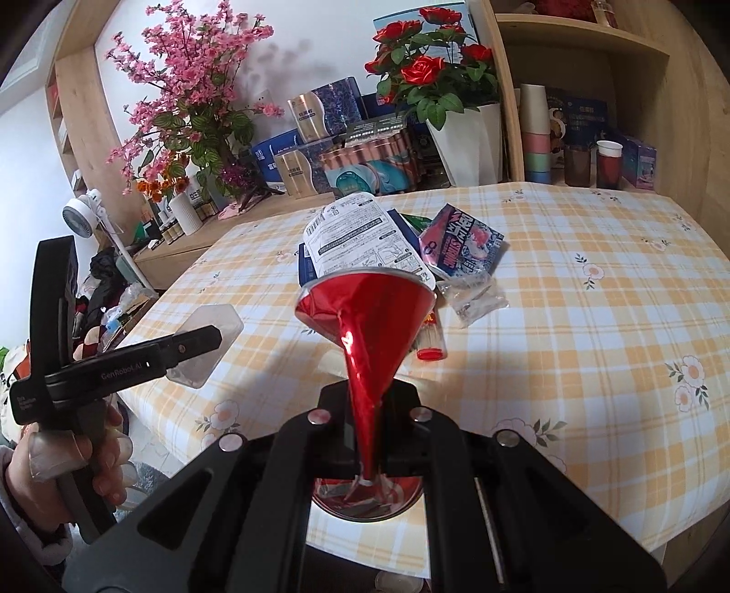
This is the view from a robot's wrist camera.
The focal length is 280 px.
Tell me how far into the scene pixel (228, 134) sits, measured from the camera. Answer: 92.2 centimetres
Estimate depth: pixel (450, 283). Answer: 27.6 centimetres
So is pixel (518, 108) further from the camera than 20 centimetres, would you say? Answer yes or no. Answer: yes
Which of the two, pixel (282, 152) or pixel (149, 394), is further from the camera? Answer: pixel (282, 152)
Looking at this photo, would you say pixel (597, 304) is nearer to the camera than pixel (406, 456)? Answer yes or no. Answer: no
Tell me the distance between pixel (149, 394) and pixel (597, 304). Answer: 57.6 centimetres
